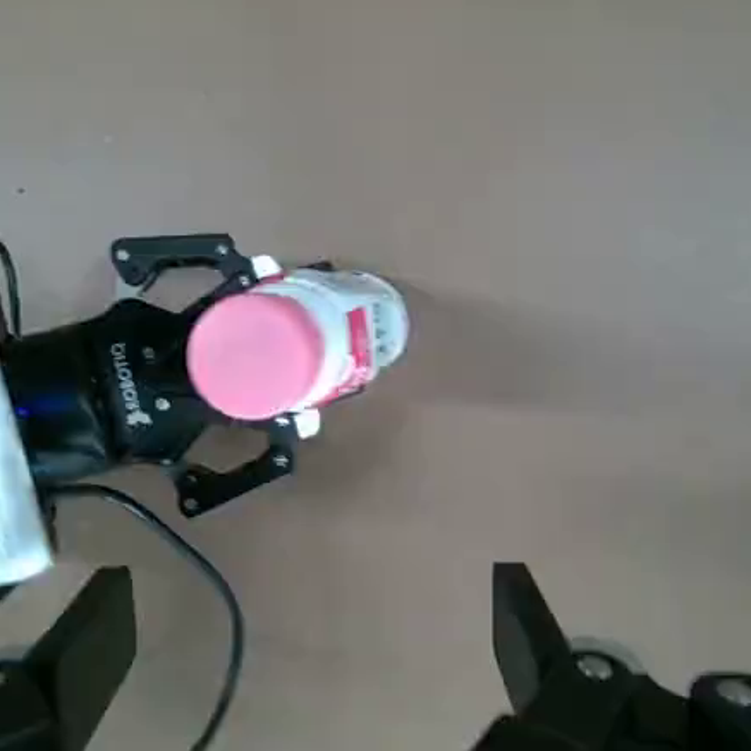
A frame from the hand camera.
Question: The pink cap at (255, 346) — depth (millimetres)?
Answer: 206 millimetres.

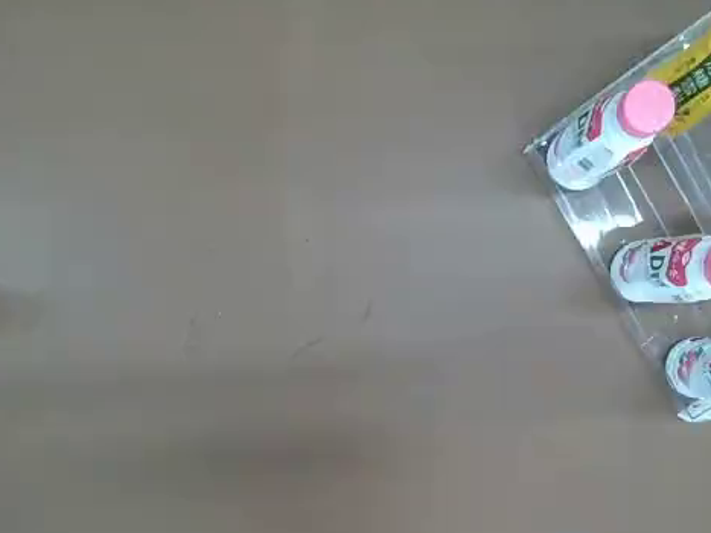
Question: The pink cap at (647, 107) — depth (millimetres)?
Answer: 443 millimetres.

